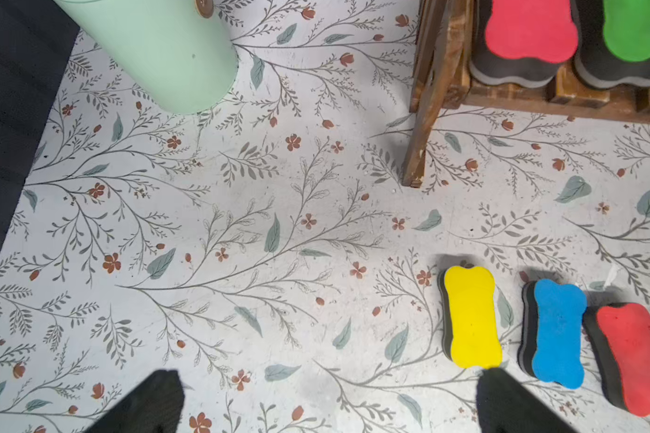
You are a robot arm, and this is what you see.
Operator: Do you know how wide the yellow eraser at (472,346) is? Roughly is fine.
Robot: 4 cm, roughly.
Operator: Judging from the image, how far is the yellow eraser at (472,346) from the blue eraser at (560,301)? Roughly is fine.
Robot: Estimated: 8 cm.
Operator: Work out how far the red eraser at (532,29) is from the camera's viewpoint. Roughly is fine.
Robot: Around 13 cm.
